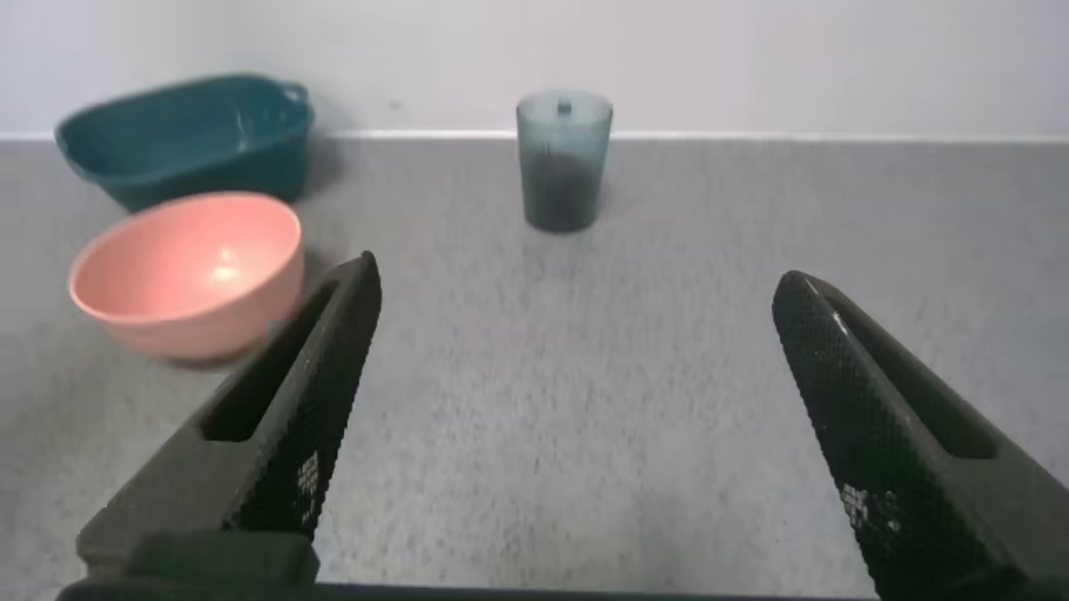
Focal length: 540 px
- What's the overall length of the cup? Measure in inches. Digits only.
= 5.2
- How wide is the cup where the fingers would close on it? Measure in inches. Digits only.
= 3.0
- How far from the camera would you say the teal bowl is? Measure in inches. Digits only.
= 23.5
